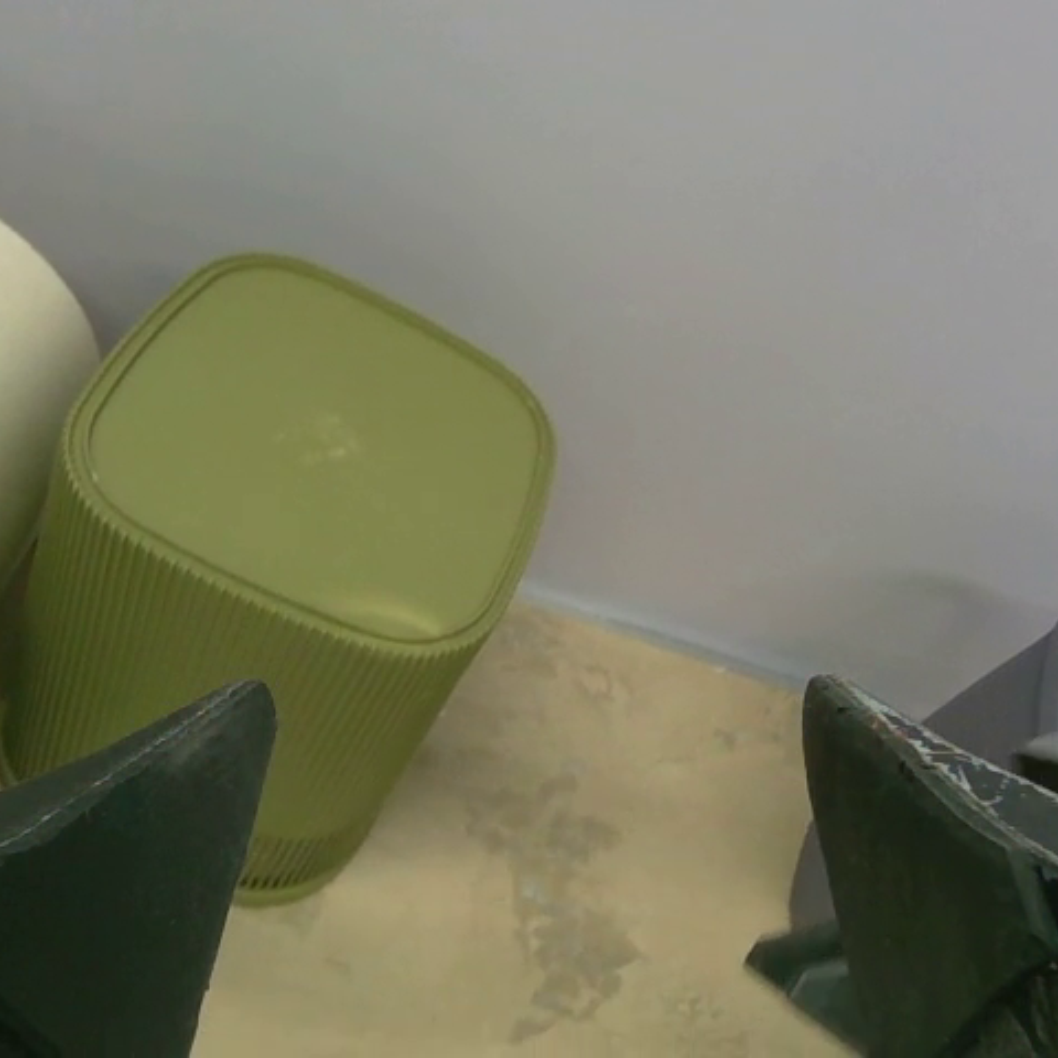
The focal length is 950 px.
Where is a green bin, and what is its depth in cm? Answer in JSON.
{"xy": [298, 483], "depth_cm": 41.0}
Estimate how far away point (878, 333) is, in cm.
60.7
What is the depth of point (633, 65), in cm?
48.3
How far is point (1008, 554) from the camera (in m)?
0.771
